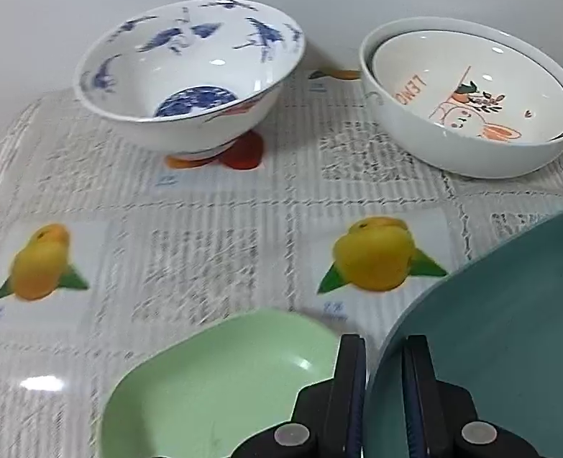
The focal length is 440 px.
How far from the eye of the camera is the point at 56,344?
0.260m

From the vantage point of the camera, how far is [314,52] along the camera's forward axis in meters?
0.423

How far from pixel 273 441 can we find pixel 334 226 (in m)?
0.238

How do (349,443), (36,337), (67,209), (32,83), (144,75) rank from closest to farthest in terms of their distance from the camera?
1. (349,443)
2. (36,337)
3. (67,209)
4. (144,75)
5. (32,83)

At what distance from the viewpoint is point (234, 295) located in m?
0.277

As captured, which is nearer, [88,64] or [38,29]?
[88,64]

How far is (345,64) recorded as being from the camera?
0.430 meters

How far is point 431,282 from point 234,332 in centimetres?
13.3

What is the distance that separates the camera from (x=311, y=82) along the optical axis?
418 millimetres

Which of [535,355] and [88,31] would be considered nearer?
[535,355]

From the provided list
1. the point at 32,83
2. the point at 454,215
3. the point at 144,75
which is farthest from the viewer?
the point at 32,83

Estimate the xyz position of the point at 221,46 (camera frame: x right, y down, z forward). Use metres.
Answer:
(-0.062, -0.167, 0.386)

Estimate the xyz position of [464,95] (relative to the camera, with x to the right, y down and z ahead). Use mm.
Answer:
(171, -131, 386)

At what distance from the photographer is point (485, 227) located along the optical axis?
296 millimetres

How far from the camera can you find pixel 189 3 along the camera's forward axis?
36.7 centimetres

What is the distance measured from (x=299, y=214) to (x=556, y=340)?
0.209 metres

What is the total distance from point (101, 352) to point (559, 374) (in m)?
0.249

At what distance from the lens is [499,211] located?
0.304m

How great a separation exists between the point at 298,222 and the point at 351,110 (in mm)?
140

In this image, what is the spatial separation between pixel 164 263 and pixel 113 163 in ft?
0.390

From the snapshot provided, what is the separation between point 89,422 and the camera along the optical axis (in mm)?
230

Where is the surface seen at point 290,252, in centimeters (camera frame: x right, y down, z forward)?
(0.6, 1.5, 29.5)

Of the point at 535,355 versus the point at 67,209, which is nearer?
the point at 535,355
